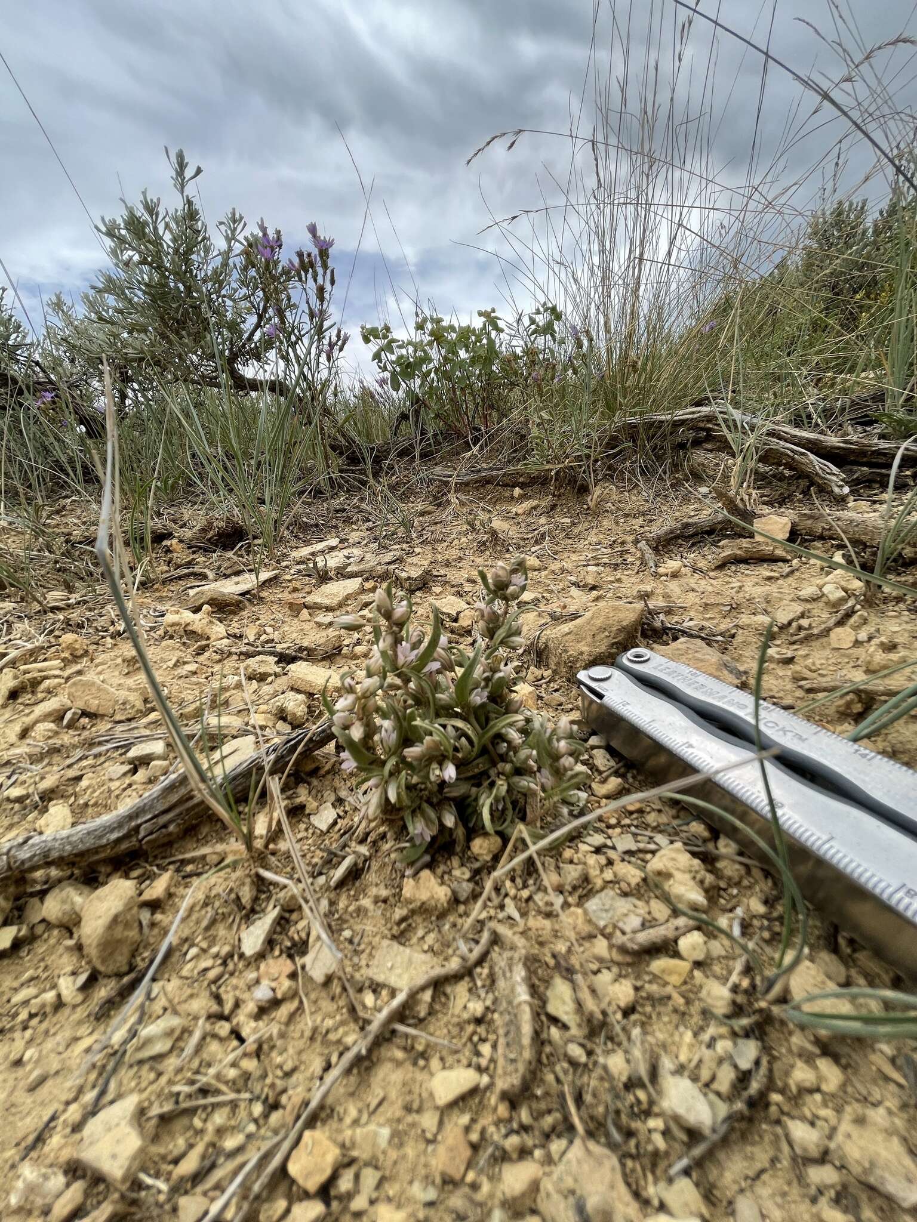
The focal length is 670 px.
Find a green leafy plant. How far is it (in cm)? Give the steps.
Location: (452, 725)
Endpoints: (389, 586), (501, 830)
Apparent size = √((501 - 389)² + (830 - 586)²) = 268 px
Real size ≈ 6.2 cm
Distance from the camera = focal length · real size / apparent size = 670 · 6.2 / 268 = 15.5 cm
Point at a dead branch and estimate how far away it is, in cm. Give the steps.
Location: (724, 1122)
Endpoints: (674, 1178), (768, 1064)
Apparent size = √((768 - 674)² + (1178 - 1064)²) = 148 px
Real size ≈ 2.4 cm
Distance from the camera = focal length · real size / apparent size = 670 · 2.4 / 148 = 10.9 cm
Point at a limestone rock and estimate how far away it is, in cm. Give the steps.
Location: (592, 637)
Endpoints: (545, 659), (642, 613)
Apparent size = √((642 - 545)² + (659 - 613)²) = 107 px
Real size ≈ 3.4 cm
Distance from the camera = focal length · real size / apparent size = 670 · 3.4 / 107 = 21.3 cm
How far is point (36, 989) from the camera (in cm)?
13.5
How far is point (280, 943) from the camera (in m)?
0.139
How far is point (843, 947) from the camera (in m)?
0.129
